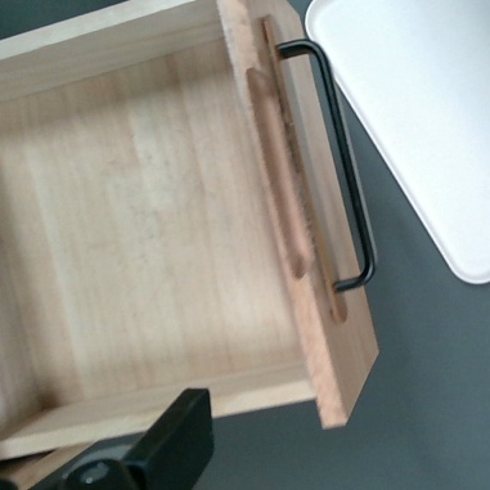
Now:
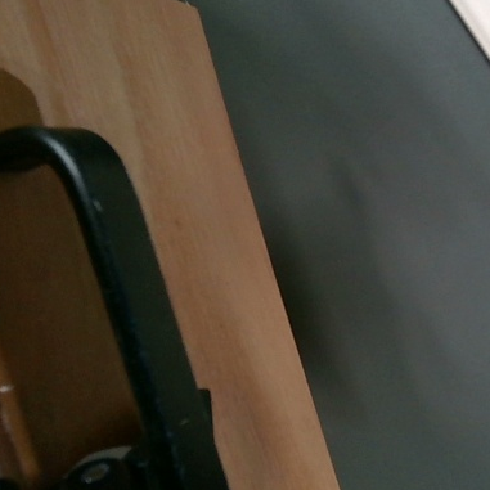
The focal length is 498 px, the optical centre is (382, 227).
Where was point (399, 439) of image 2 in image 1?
hidden
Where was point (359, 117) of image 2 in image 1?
hidden
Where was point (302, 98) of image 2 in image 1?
hidden
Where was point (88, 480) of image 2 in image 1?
on the gripper
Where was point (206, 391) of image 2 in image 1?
on the gripper
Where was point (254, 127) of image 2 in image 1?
hidden
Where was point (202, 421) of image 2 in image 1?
on the gripper
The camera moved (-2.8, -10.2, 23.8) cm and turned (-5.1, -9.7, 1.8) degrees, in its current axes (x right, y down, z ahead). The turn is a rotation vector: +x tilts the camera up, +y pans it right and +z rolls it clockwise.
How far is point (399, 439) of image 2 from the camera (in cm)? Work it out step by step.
Match in image 1: hidden, so can't triangulate
Depth by eye ≈ 39.9 cm
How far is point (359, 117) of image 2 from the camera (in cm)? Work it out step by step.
Match in image 1: hidden, so can't triangulate
Depth by eye ≈ 36.4 cm
